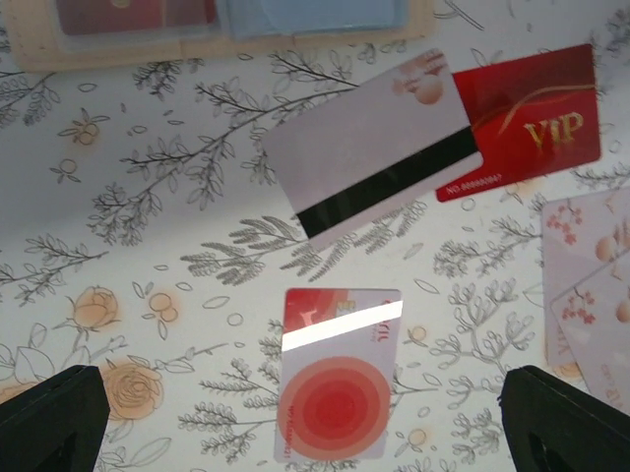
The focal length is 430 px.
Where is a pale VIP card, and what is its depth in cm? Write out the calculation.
Location: (340, 322)
Edge pixels: (281, 372), (391, 379)
Size in pixels = sqrt((391 - 281)^2 + (379 - 372)^2) = 110 px
Actual size ≈ 5.3 cm
Distance = focal length * actual size / size in pixels = 430 * 5.3 / 110 = 20.7 cm
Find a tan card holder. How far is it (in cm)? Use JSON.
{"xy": [41, 54], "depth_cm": 15.0}
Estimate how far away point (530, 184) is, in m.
0.197
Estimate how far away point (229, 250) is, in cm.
17.9
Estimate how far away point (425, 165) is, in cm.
18.6
